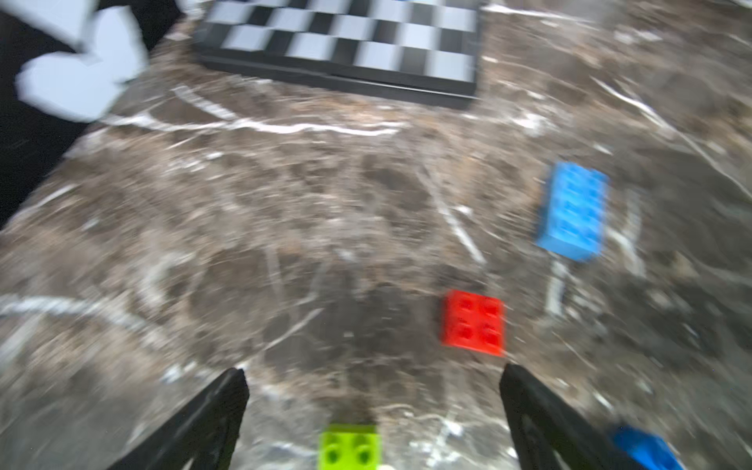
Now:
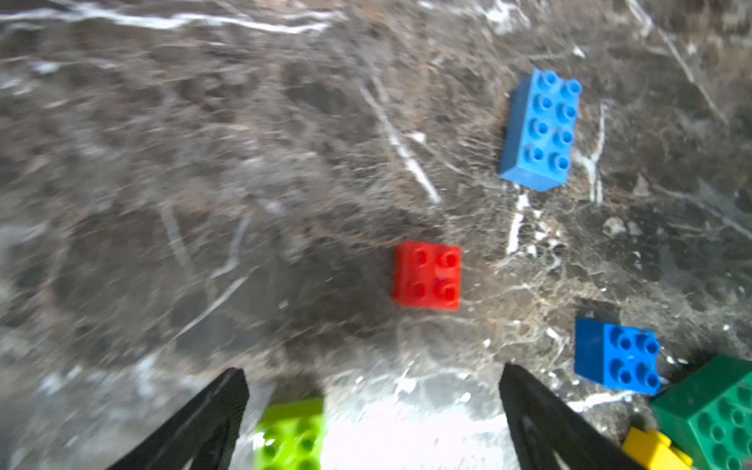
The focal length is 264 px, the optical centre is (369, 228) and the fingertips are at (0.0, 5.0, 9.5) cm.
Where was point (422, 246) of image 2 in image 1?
[466, 295]
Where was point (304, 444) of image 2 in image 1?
[361, 456]
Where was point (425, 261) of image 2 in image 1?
[469, 308]
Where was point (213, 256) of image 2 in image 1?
[299, 288]
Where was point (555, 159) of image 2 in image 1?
[584, 231]
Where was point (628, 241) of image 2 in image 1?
[676, 315]
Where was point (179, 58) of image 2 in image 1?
[293, 151]
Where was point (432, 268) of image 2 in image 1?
[476, 314]
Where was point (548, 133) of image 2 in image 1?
[575, 210]
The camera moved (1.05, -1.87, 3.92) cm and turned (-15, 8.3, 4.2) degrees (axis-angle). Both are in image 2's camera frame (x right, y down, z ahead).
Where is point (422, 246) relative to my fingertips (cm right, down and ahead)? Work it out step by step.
In image 1: (466, 295)
Lens distortion: small, but non-square pixels can throw off triangulation
Depth by eye ≈ 14.2 cm
Right of the camera = (x - centre x) * depth / focal length = (422 - 369) * 14.2 / 264 = 2.9 cm
Down from the camera = (y - centre y) * depth / focal length = (246 - 228) * 14.2 / 264 = 1.0 cm
Offset = (right, down, depth) - fingertips = (2.9, 1.0, 14.2) - (0.0, 5.0, 9.5) = (2.9, -4.0, 4.7) cm
Between the fingers? no
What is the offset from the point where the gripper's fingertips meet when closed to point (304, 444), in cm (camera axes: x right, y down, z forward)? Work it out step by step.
In image 1: (361, 456)
Lens distortion: small
Without the rotation = (361, 456) rotated by (15, -8.3, -4.2) degrees = (339, 358)
Disparity in y = 358 - 444 = -86 px
Pixels from centre = 358 - 228 = 130 px
Depth = (focal length * move down - pixels from centre * move ahead) / disparity = (264 * (-1.87) - 130 * 3.92) / (-86) = (-493.68 - 509.6) / (-86) = -1003.28 / (-86) = 11.7 cm
Right of the camera ≈ -2.9 cm
Down from the camera ≈ 9.0 cm
Offset = (right, down, depth) - fingertips = (-2.9, 9.0, 11.7) - (0.0, 5.0, 9.5) = (-2.9, 4.0, 2.2) cm
Between the fingers? no
